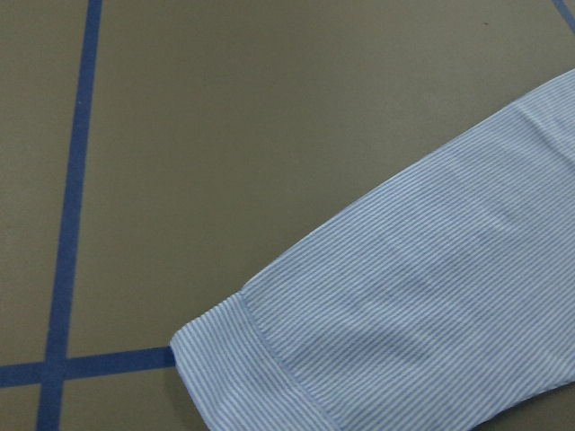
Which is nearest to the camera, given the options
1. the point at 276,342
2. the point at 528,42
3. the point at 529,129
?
the point at 276,342

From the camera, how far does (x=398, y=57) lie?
1.038ft

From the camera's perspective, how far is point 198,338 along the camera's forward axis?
0.662 ft

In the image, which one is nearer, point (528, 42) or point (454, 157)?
point (454, 157)

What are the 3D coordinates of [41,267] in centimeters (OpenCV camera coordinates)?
(-12.6, 2.5, 21.4)

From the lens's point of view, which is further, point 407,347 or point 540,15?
point 540,15

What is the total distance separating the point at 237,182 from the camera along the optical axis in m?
0.251

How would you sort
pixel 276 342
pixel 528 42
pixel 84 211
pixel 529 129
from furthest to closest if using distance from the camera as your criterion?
pixel 528 42 > pixel 529 129 > pixel 84 211 > pixel 276 342

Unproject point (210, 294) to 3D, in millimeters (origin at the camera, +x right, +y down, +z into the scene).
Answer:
(-41, 40, 219)

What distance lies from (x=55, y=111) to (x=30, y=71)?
0.039m

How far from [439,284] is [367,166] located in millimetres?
85

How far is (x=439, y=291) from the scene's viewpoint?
235 millimetres

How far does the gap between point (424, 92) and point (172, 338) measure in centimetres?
23.8

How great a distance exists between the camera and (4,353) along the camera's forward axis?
19.4cm

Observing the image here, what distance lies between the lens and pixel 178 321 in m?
0.211

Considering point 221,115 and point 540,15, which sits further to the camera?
point 540,15

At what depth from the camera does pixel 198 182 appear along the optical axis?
0.812 ft

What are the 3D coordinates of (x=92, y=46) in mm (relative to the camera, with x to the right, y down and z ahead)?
(-133, -117, 284)

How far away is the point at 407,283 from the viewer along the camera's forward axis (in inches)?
9.22

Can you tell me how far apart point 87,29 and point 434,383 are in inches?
12.33

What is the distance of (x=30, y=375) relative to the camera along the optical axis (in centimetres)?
19.1

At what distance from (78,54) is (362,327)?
252mm

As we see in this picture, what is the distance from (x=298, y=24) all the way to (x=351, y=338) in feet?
0.770
